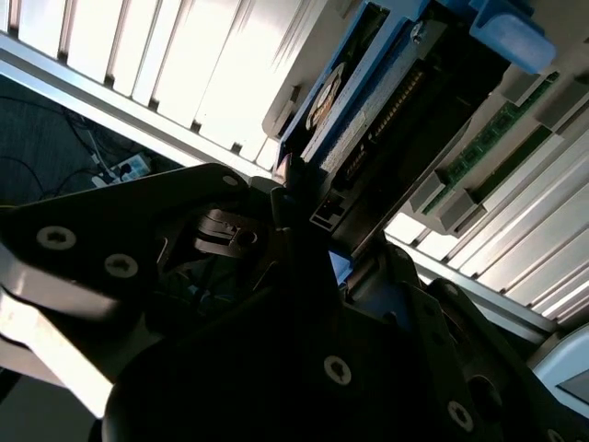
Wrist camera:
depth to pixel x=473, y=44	3.6 inches
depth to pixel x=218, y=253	4.2 inches
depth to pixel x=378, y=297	4.4 inches
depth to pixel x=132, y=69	11.8 inches
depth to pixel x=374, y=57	4.6 inches
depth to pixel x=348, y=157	4.4 inches
